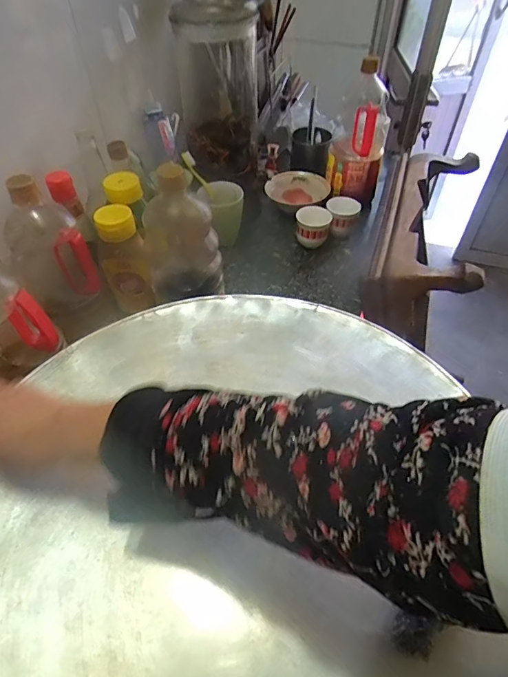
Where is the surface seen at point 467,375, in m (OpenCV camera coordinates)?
(0.814, 0.143, 1.591)

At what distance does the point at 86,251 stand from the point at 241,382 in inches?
11.24

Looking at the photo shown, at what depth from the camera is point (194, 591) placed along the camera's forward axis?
1.186ft

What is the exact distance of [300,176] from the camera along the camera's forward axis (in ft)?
3.413

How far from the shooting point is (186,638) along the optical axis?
0.339 metres

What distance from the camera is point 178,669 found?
32.6cm

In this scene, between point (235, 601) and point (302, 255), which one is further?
point (302, 255)

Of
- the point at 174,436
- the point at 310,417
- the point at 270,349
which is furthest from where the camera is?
the point at 270,349

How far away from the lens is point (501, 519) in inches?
6.28

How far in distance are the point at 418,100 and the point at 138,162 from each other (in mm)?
813

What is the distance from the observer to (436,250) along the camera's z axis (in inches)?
102.30

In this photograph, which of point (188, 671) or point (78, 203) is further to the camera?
point (78, 203)

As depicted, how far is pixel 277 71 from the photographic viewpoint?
3.678 feet

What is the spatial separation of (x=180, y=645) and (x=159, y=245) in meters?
0.483

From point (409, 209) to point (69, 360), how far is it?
2.370ft

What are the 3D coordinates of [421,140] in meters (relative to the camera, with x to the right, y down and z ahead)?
(0.527, -0.623, 1.315)

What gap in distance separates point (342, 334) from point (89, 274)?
0.367 metres

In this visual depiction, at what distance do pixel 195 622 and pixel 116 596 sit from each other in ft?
0.236

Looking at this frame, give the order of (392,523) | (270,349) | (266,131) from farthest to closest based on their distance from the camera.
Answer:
(266,131) > (270,349) > (392,523)

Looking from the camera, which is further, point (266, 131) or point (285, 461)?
point (266, 131)

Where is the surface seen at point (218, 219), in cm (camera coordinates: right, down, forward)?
(-7.6, -25.3, 89.1)

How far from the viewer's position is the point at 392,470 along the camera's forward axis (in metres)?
0.199

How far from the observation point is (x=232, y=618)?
347 mm
